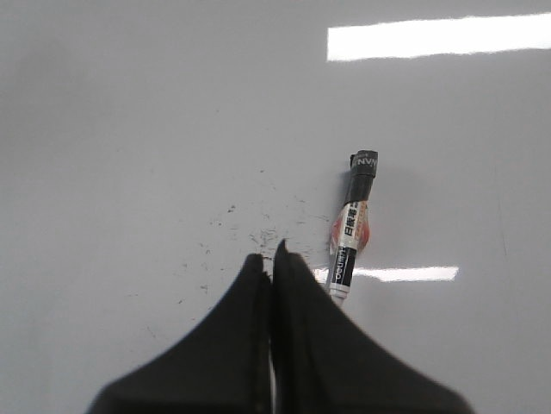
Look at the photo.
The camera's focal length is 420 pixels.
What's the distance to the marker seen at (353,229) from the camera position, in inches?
12.5in.
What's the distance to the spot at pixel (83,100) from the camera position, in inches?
15.1in.
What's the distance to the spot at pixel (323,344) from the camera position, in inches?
2.7in.
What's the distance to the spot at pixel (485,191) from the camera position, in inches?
13.7in.
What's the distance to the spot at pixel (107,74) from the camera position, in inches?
15.3in.
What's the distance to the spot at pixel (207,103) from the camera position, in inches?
14.9in.
